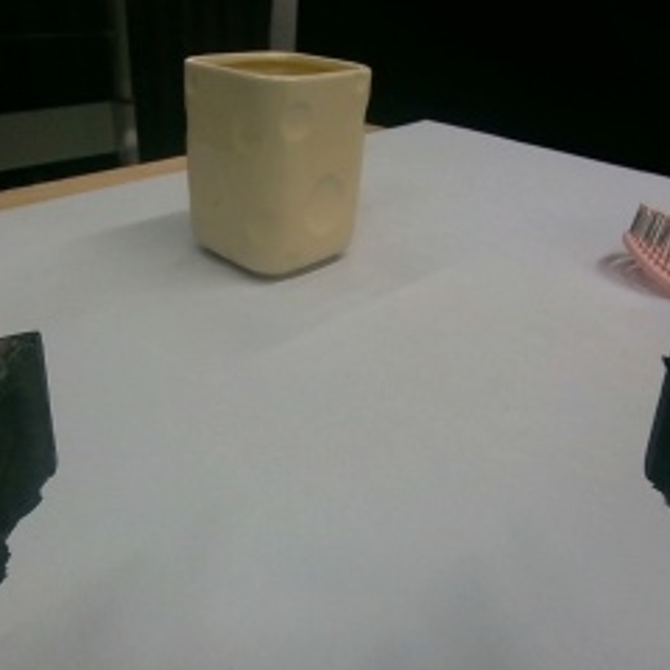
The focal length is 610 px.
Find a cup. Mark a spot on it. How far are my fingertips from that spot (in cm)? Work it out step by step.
Where the fingertips would meet: at (344, 375), depth ~ 11.4 cm
Cup: at (274, 101), depth ~ 29.2 cm
Ahead = object depth - fingertip depth = 29.2 - 11.4 = 17.8 cm
Right of the fingertips ~ -1.8 cm
Down from the fingertips ~ -12.0 cm
Total distance = sqrt(ahead**2 + right**2 + down**2) = sqrt(17.8**2 + (-1.8)**2 + (-12.0)**2) = 21.5 cm
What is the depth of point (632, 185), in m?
0.547
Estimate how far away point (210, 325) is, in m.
0.304
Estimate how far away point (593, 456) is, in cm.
23.5
